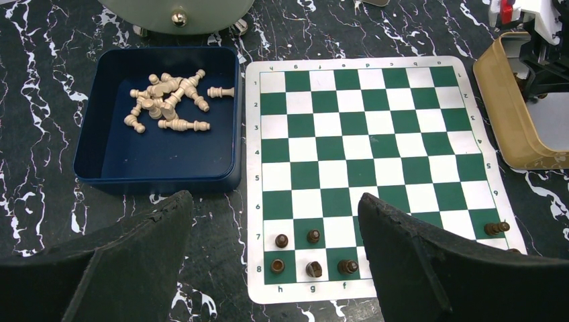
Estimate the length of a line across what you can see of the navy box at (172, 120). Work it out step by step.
Physical span ~ 19.0 cm
Edges: (83, 120), (241, 120)
Apparent span = 241 - 83 = 158 px
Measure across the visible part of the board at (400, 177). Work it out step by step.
Physical span ~ 33.2 cm
Edges: (247, 183), (499, 174)
Apparent span = sqrt((499 - 247)**2 + (183 - 174)**2) = 252 px
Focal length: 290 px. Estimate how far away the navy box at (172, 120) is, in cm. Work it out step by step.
Distance = focal length * physical span / apparent span = 290 * 19.0 / 158 = 34.9 cm
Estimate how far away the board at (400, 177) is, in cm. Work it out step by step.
Distance = focal length * physical span / apparent span = 290 * 33.2 / 252 = 38.2 cm
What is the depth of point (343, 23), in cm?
47.2
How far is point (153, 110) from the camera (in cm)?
39.3
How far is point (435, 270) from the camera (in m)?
0.077
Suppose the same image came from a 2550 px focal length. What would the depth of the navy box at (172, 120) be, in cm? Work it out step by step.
Distance = focal length * physical span / apparent span = 2550 * 19.0 / 158 = 306.6 cm
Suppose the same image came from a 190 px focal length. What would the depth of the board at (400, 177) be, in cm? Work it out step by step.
Distance = focal length * physical span / apparent span = 190 * 33.2 / 252 = 25.0 cm
